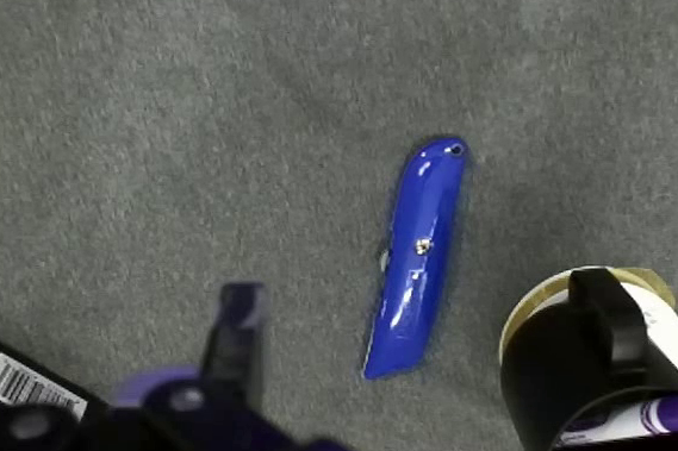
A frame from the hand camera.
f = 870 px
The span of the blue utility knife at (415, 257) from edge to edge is 3.3 centimetres.
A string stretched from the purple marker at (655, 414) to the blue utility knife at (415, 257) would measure 14.6 centimetres.
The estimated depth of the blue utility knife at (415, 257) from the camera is 45.8 centimetres.
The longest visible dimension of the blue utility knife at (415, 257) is 13.3 centimetres.
